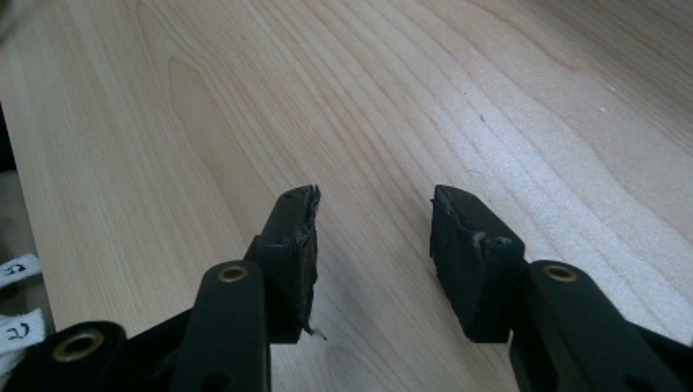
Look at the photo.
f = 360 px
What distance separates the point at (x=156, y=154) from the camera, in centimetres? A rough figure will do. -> about 18 centimetres
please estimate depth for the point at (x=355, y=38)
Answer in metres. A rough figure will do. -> about 0.16 metres
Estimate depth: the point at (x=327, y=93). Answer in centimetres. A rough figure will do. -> about 16 centimetres
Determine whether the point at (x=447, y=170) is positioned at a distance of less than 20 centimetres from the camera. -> yes
